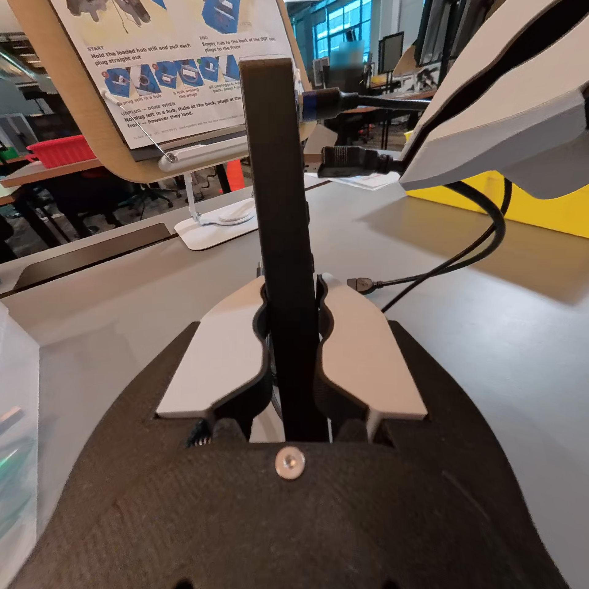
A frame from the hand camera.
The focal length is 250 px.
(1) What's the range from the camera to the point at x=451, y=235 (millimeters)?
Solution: That's 342 mm.
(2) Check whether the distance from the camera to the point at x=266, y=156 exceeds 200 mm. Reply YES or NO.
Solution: NO.
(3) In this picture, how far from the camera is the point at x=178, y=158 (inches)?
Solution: I'd estimate 12.4 in.
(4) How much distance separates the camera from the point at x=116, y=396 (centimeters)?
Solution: About 21.8 cm.
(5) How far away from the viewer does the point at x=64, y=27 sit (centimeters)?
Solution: I'd say 26.9 cm.
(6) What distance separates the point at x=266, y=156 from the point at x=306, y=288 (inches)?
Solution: Somewhere around 2.2 in.
